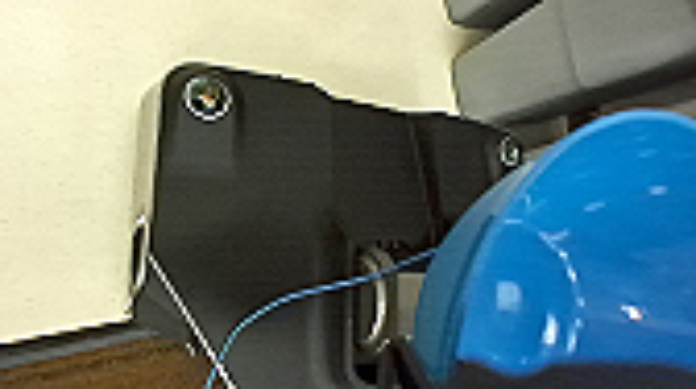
| nearer the camera, pixel (656, 72) or pixel (184, 180) | pixel (184, 180) |
| more remote of pixel (209, 312) and pixel (229, 117) | pixel (229, 117) |
| farther from lens, pixel (499, 167) or pixel (242, 328) | pixel (499, 167) |
| pixel (308, 312) depth (metres) | 0.443 |
| Distance (pixel (656, 72), pixel (229, 117)) (metres) | 0.838 |
